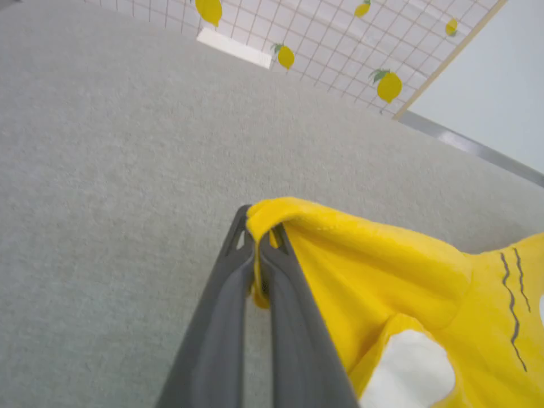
**Can you tell if the pale panel near [521, 84] is more than 160 centimeters away from the camera? Write 1 for yes and 0 for no.**
0

**Of pixel [401, 135] and pixel [182, 202], is the latter farther from the camera? Write 1 for yes and 0 for no.**
0

**which is nearer, pixel [488, 195] or pixel [303, 144]**
Pixel [303, 144].

**what is distance of pixel [98, 352] to the camera
(Unit: cm) Roughly is fine.**
Roughly 15 centimeters.

**Find the depth of pixel [540, 129]. (Unit: cm) Roughly is fine.**
Roughly 116 centimeters.

**is pixel [119, 180] further away than 30 centimeters from cam
Write 1 for yes and 0 for no.**
0

